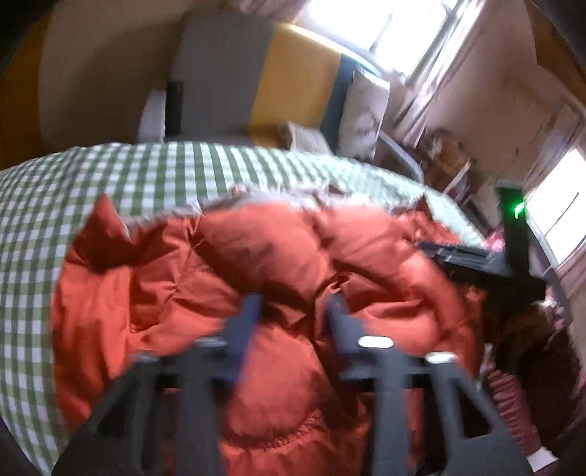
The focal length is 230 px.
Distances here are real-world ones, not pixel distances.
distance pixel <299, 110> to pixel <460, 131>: 243.0 centimetres
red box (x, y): can't see any red box
